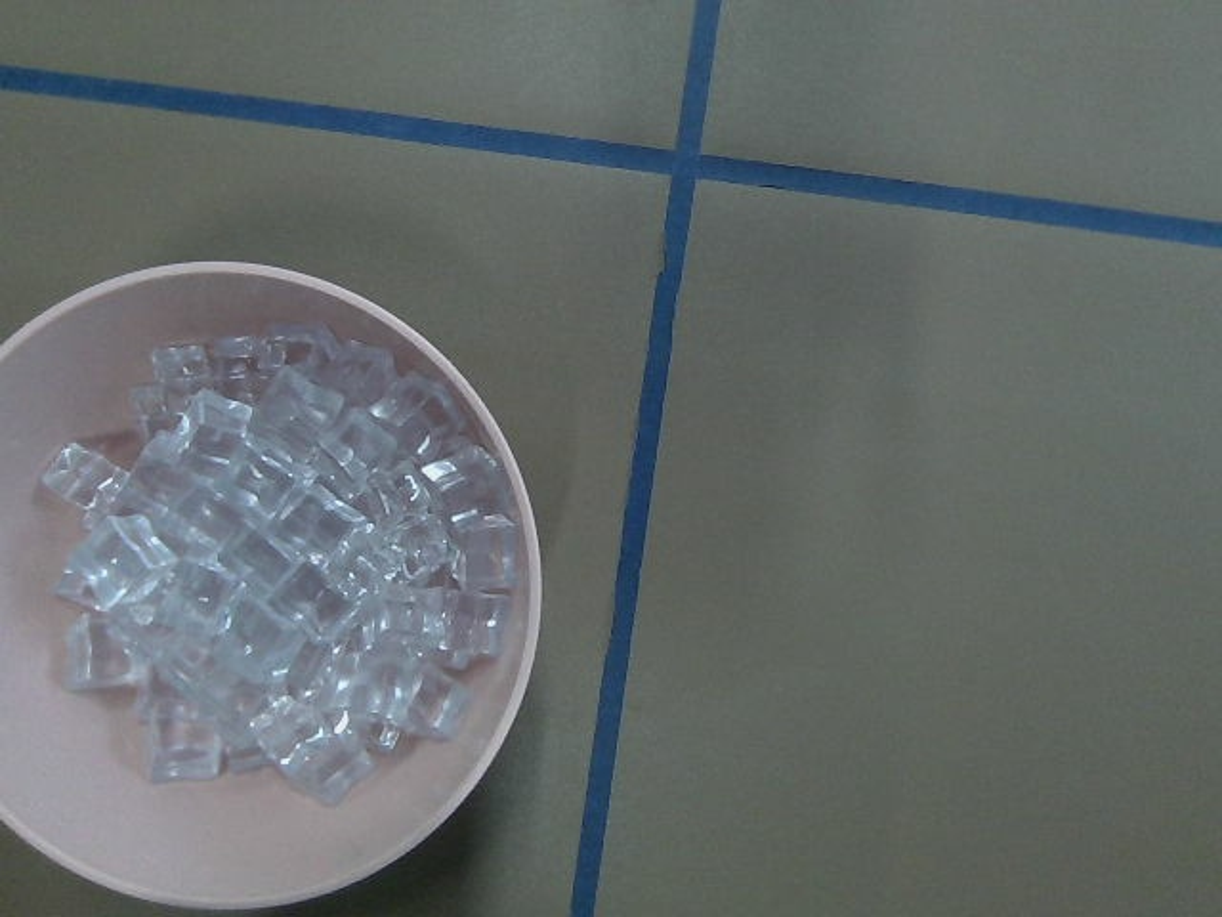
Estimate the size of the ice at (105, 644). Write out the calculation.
Physical size ~ 2.5 cm
Endpoints: (105, 618), (105, 686)
Size in pixels = 686 - 618 = 68 px
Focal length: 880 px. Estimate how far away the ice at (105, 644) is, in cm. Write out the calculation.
Depth = focal length * physical size / size in pixels = 880 * 2.5 / 68 = 32.4 cm
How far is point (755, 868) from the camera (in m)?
0.369
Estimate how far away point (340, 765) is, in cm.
32.1
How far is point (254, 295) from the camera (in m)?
0.292
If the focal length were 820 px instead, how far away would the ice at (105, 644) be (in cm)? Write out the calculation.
Depth = focal length * physical size / size in pixels = 820 * 2.5 / 68 = 30.1 cm
